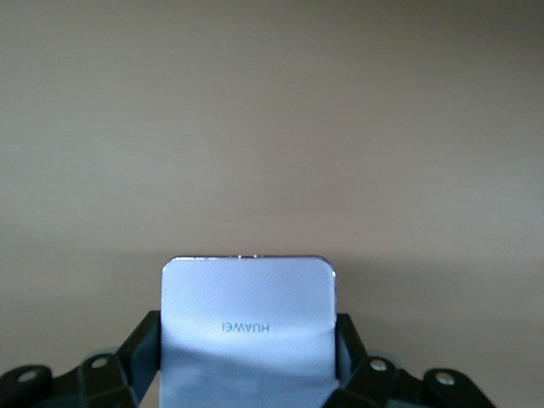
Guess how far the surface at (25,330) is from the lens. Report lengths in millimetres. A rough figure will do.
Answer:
221 millimeters
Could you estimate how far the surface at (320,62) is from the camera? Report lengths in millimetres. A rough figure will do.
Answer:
242 millimeters
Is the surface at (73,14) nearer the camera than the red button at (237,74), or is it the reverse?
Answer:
not in this picture
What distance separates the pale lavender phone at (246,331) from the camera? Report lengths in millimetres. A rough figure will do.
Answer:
138 millimeters
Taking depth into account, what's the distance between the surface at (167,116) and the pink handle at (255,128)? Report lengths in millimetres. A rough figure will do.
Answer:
no pink handle in view
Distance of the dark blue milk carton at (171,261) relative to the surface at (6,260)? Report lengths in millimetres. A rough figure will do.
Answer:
can't see any dark blue milk carton
